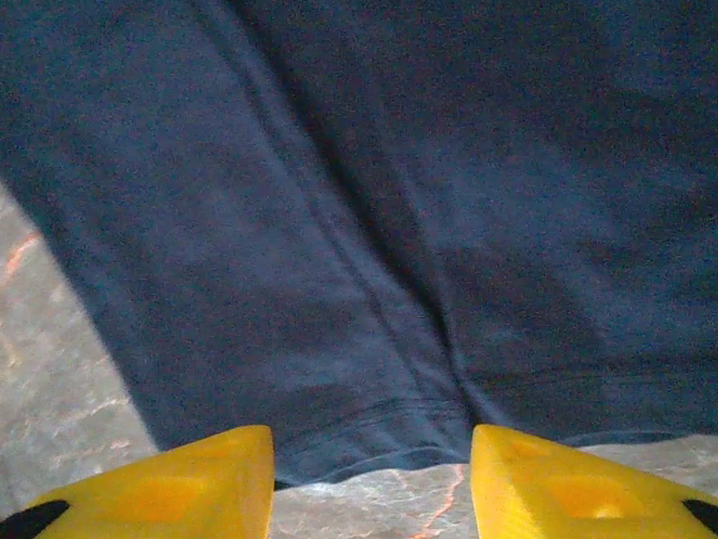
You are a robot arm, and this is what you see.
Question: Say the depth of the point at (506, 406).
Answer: 16.6 cm

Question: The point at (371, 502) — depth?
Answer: 22.0 cm

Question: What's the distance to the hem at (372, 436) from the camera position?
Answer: 20.0 cm

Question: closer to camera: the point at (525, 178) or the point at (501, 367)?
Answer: the point at (525, 178)

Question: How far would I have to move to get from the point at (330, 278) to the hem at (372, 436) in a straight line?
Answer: 7.1 cm

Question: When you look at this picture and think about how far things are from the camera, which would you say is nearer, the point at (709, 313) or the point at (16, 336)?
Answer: the point at (709, 313)

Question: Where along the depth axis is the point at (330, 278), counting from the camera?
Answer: 17.6 cm

